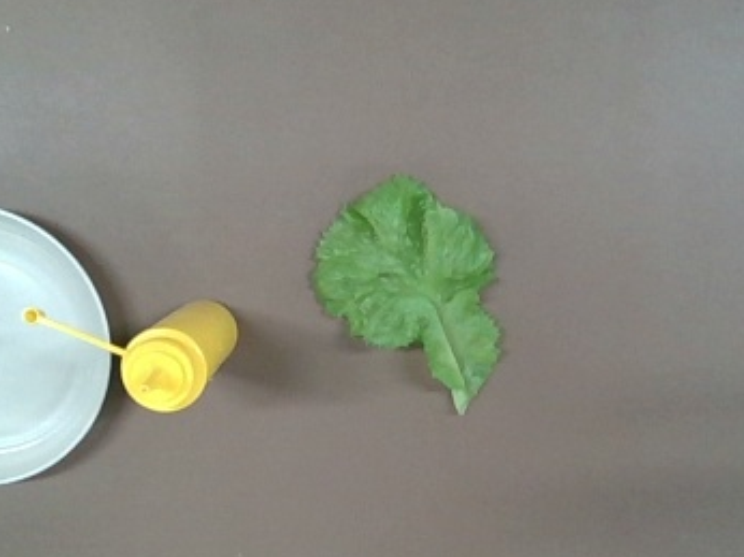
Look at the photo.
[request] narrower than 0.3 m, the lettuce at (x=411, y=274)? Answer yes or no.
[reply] Yes.
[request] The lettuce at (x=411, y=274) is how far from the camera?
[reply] 0.574 m.
